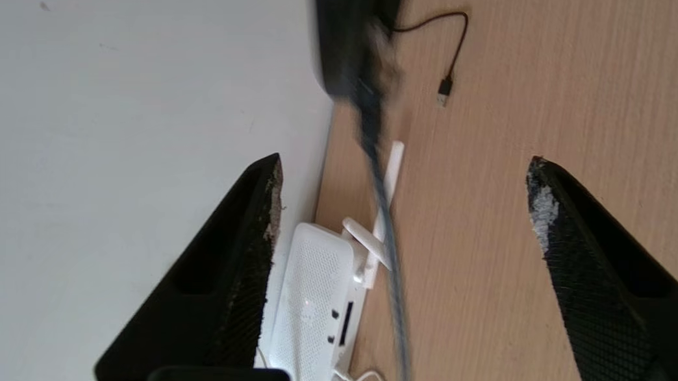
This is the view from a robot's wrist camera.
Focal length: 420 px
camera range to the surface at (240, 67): 50.0cm
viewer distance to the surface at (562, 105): 34.6cm
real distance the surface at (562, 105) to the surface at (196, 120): 37.2cm
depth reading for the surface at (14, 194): 39.0cm
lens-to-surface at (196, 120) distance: 47.6cm
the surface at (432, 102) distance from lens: 45.3cm
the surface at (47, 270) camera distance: 41.1cm
